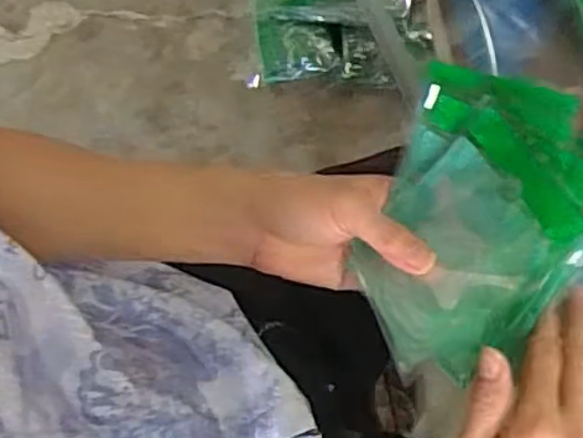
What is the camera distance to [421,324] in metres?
0.39

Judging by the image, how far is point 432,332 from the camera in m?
0.38

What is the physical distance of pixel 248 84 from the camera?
4.347 feet

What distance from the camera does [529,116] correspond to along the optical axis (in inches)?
15.08

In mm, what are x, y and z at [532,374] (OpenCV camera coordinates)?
(130, 84, 362)

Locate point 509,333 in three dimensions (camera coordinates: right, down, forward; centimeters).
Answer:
(12.2, 6.4, 37.5)

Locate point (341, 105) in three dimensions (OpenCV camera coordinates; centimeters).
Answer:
(9.6, -21.5, 128.9)

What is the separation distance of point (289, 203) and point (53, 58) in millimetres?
1164

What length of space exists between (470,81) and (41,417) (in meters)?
0.29

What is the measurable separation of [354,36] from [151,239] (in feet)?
2.88

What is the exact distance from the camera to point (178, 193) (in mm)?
454

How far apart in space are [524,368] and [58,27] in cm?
133.5

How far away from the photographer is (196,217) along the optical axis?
45.1 cm

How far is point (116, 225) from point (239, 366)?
13.2cm

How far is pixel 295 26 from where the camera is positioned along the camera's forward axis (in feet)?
4.18

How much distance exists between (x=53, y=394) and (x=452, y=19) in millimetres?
340

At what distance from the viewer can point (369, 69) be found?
1262 millimetres

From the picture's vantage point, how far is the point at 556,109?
1.234 feet
